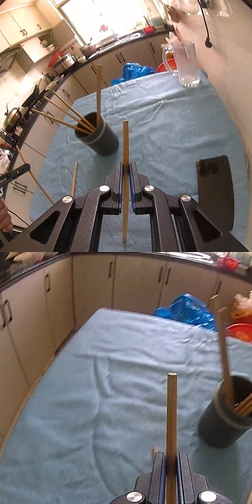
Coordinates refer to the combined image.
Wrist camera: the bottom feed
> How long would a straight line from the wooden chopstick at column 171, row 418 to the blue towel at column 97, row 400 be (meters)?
0.251 meters
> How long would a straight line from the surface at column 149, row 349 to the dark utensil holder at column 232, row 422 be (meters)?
0.268 meters
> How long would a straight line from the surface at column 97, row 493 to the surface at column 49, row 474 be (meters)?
0.077 meters
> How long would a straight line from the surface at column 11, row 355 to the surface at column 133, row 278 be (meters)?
0.955 meters
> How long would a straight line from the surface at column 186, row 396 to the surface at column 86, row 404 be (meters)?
0.184 meters
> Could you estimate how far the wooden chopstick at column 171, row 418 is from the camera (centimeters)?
10.4 centimeters
